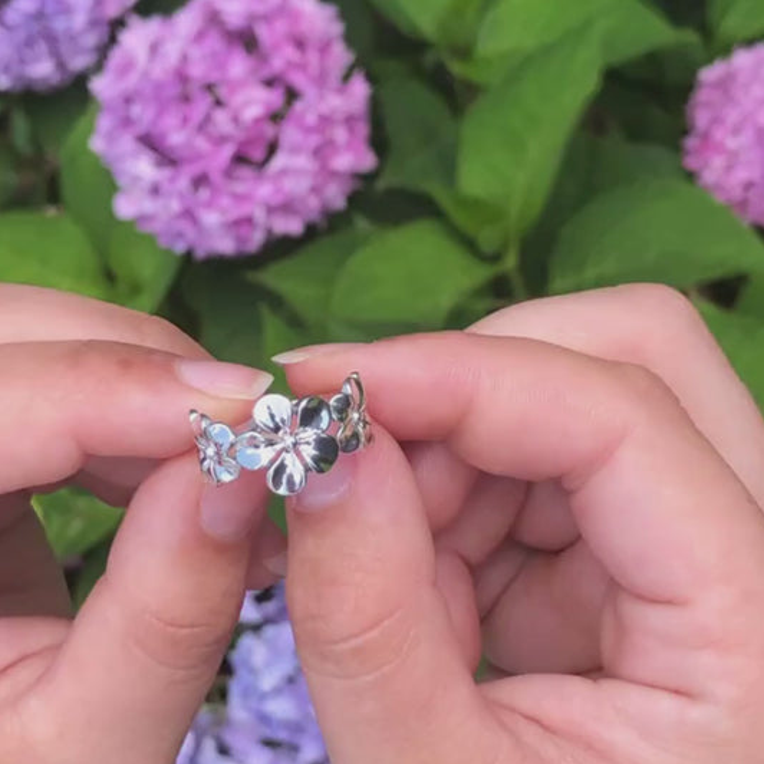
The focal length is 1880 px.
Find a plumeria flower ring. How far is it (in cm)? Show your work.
Pixel: (286, 438)
Edge pixels: (200, 460), (366, 418)
Size in pixels = √((366 − 200)² + (460 − 418)²) = 171 px
Actual size ≈ 2.1 cm
Depth = focal length × actual size ÷ size in pixels = 1880 × 2.1 ÷ 171 = 23.1 cm
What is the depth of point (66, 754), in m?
0.267
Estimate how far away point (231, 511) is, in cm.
25.1
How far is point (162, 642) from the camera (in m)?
0.259
